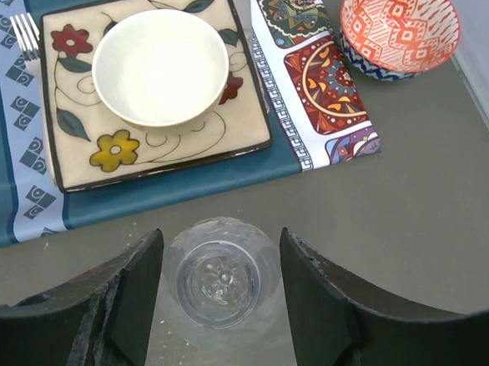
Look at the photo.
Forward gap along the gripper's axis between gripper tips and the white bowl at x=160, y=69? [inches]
about 8.0 in
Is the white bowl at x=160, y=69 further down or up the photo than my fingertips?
up
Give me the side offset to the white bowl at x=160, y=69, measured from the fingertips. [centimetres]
6.1 cm to the left
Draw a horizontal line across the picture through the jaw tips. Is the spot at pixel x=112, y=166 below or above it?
above
